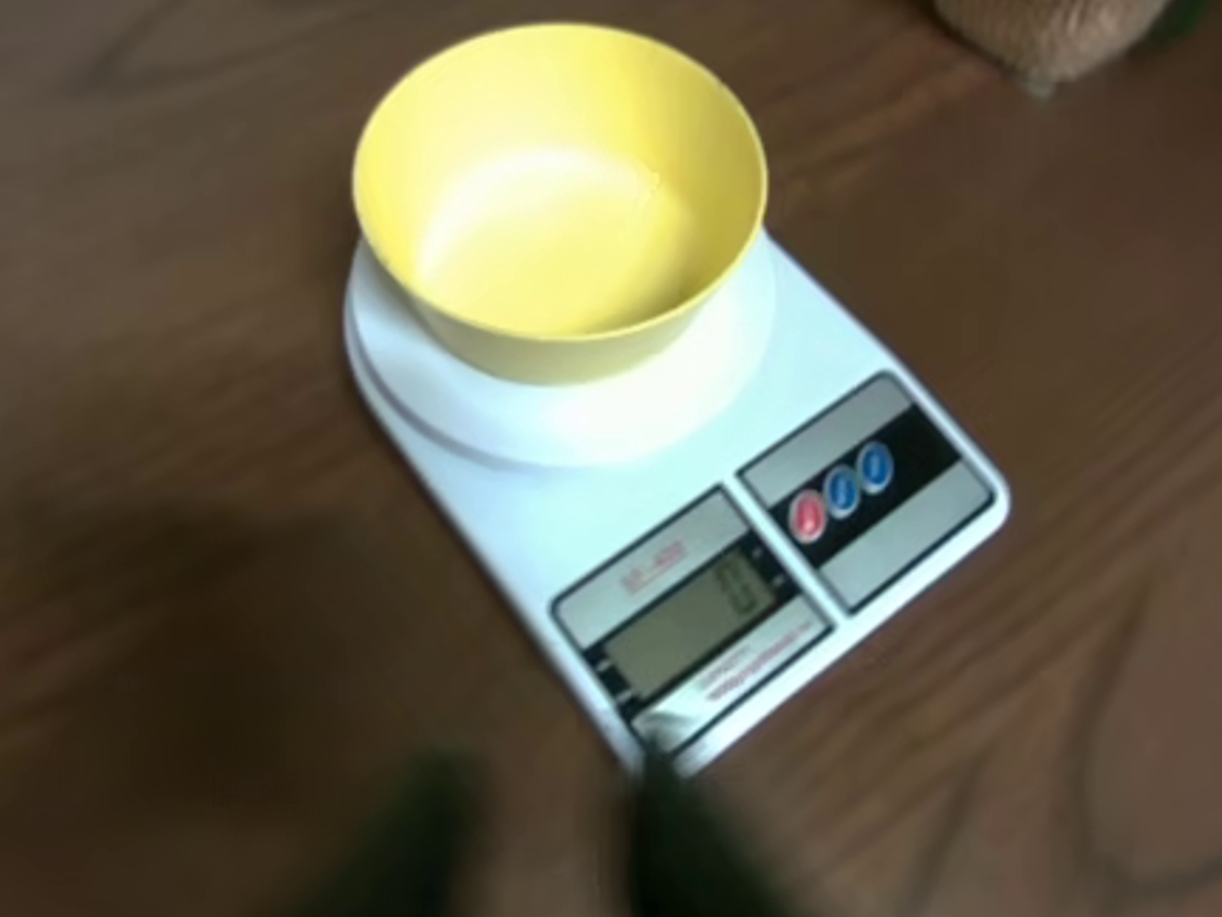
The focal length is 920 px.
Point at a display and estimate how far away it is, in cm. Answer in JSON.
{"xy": [719, 601], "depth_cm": 27.1}
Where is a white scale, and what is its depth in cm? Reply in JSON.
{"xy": [714, 502], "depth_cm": 28.3}
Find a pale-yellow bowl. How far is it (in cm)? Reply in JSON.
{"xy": [561, 159], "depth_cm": 30.7}
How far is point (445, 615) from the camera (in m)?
0.29
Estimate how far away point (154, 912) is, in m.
0.25
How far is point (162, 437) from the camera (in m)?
0.32
